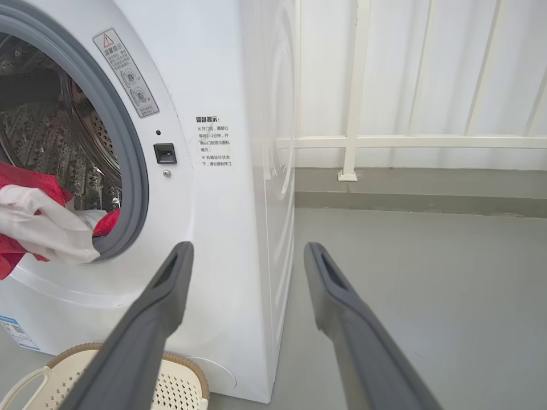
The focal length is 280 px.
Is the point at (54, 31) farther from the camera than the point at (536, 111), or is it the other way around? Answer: I think the point at (536, 111).
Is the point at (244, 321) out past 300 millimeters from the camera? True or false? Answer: true
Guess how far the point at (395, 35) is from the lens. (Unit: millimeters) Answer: 893 millimeters, roughly.
